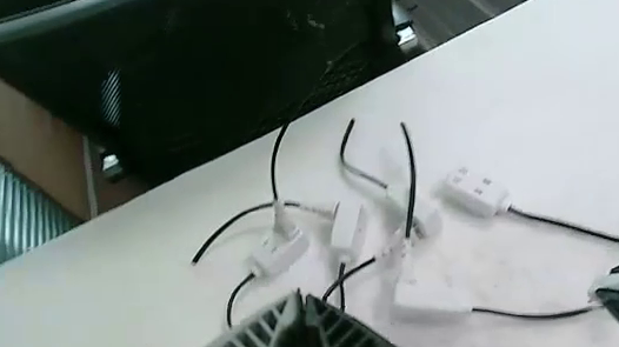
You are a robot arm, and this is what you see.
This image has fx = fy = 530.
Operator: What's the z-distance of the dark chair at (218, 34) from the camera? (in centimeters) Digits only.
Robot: 61.9
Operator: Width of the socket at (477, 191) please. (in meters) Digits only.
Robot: 0.033
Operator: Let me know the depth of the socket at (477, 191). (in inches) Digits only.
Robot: 17.0
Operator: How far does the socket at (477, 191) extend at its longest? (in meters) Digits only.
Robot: 0.056
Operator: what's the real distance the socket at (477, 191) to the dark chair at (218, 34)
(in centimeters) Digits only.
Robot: 36.6
